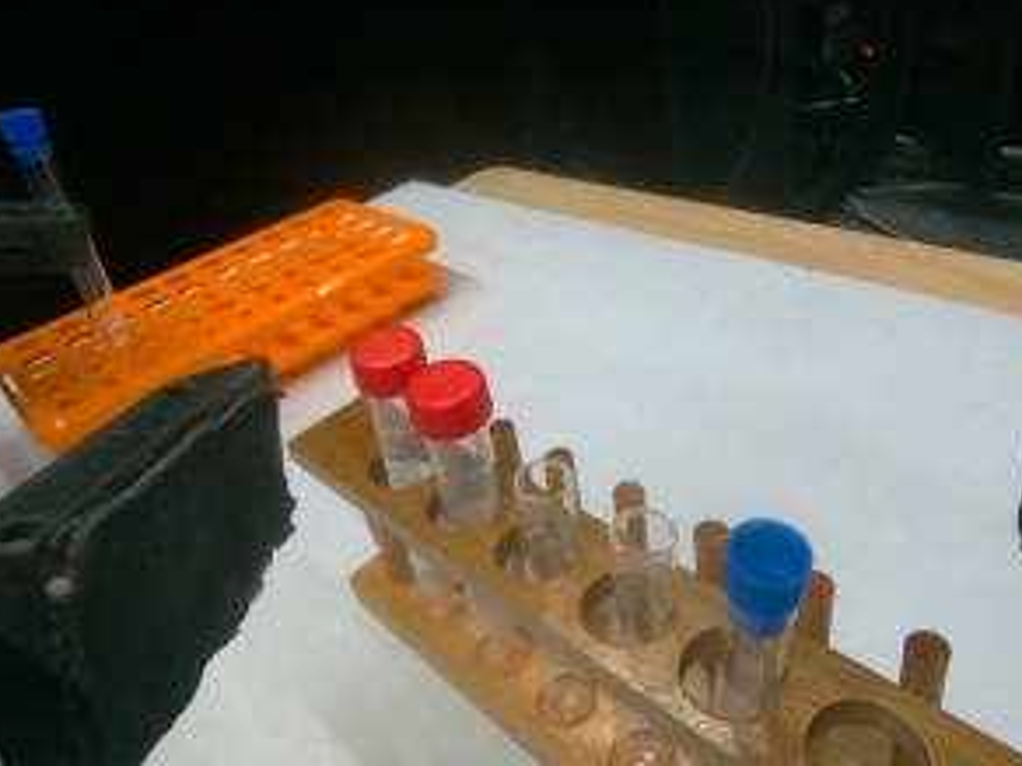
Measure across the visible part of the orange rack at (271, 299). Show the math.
Physical size ≈ 23.8 cm
Edges: (19, 414), (433, 234)
Size in pixels = √((433 - 19)² + (414 - 234)²) = 451 px
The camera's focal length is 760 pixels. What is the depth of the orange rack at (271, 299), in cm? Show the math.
Depth = focal length × physical size / size in pixels = 760 × 23.8 / 451 = 40.1 cm
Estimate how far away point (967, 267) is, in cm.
48.1
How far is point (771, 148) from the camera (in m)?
1.63
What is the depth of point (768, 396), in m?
0.37
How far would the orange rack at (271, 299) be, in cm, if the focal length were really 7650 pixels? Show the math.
Depth = focal length × physical size / size in pixels = 7650 × 23.8 / 451 = 403.7 cm
